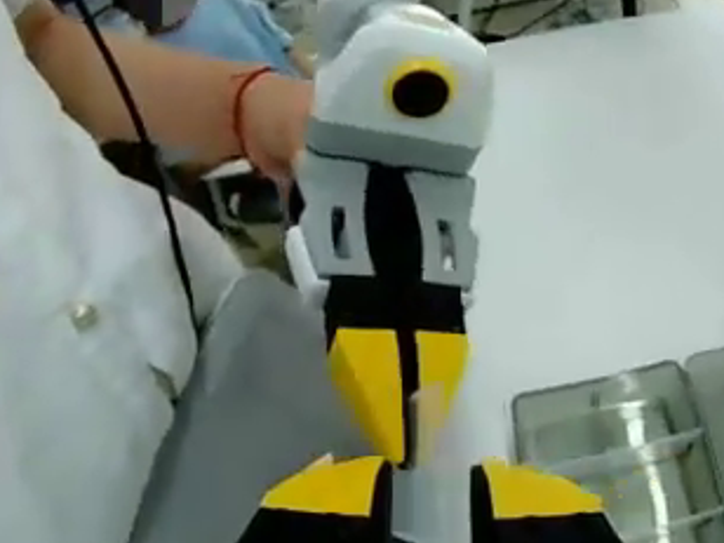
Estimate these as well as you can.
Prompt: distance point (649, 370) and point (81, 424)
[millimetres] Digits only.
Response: 319

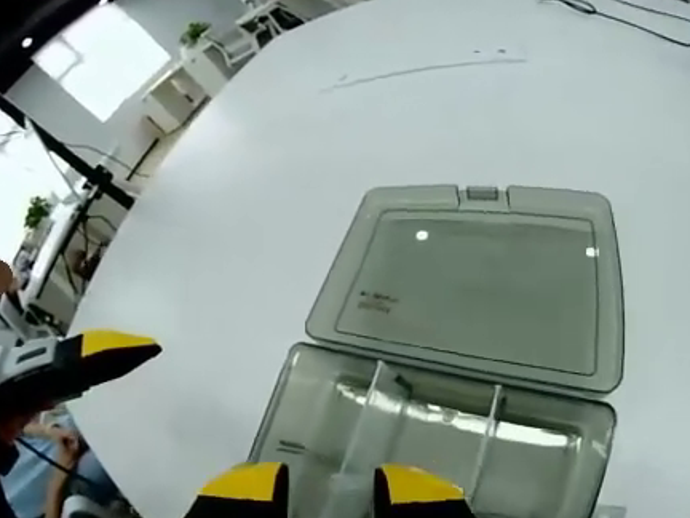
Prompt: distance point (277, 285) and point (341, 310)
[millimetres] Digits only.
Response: 100

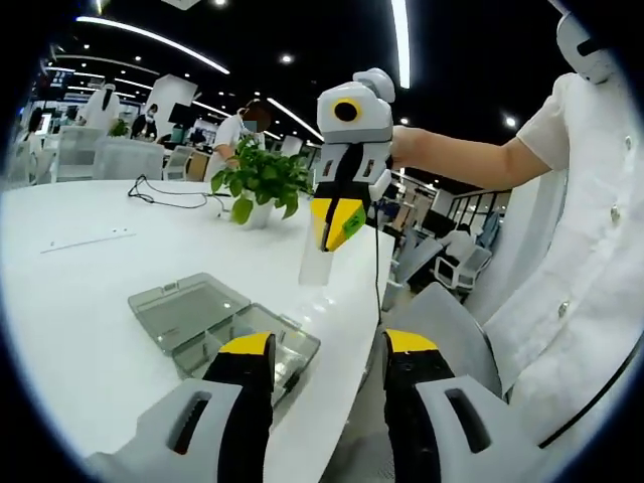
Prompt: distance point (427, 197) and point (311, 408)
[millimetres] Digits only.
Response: 6248

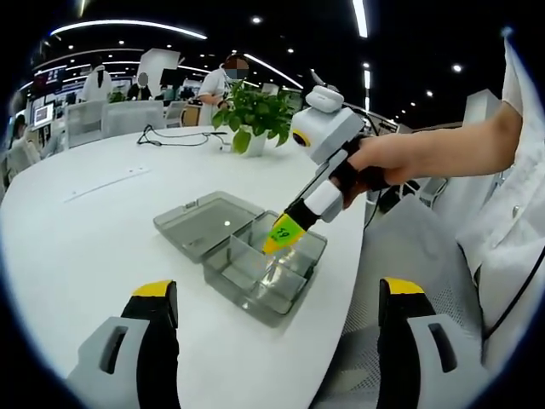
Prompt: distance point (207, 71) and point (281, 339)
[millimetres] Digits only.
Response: 6048

